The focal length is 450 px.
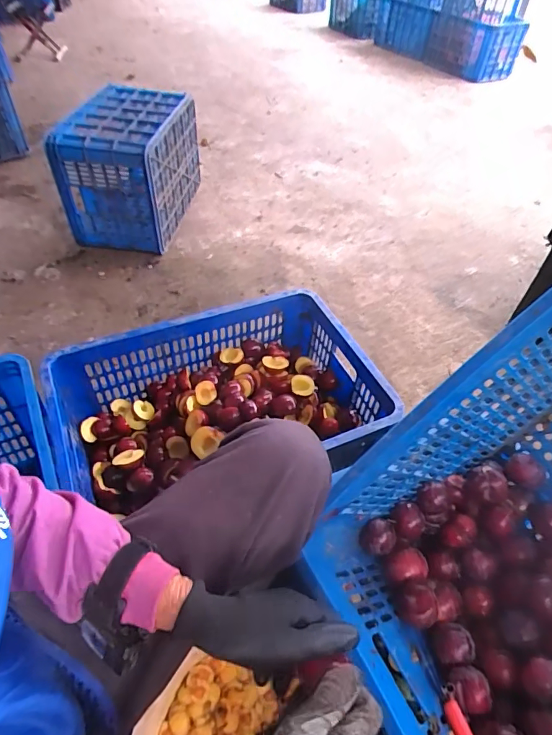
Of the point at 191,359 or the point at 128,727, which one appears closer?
the point at 128,727

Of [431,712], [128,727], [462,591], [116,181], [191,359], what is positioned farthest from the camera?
[116,181]

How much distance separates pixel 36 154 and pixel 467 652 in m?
2.386

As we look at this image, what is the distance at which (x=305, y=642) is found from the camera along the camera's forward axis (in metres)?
0.348

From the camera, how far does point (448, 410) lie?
0.502 metres

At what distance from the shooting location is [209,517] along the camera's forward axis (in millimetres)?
450

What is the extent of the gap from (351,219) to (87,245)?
0.976m

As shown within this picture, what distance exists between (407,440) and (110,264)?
1263mm

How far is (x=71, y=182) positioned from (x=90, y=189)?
2.95 inches

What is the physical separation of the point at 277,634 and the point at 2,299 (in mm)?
1338

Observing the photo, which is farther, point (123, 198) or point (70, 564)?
point (123, 198)

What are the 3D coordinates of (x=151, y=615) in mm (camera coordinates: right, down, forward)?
(-100, 198, 357)

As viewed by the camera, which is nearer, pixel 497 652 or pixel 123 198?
pixel 497 652

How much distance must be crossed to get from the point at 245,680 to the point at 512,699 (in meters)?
0.338

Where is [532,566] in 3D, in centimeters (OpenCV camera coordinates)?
(32.9, 25.5, 57.4)

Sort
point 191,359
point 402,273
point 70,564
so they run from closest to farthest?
point 70,564
point 191,359
point 402,273

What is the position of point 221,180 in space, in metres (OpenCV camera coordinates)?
(-0.236, -0.813, 1.942)

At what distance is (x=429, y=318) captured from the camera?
4.443 ft

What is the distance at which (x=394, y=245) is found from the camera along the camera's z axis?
1.614 meters

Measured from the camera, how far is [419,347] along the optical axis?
1.276 m

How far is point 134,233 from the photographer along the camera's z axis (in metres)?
1.466

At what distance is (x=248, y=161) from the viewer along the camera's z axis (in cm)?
209.6

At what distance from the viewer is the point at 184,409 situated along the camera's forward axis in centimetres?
86.0
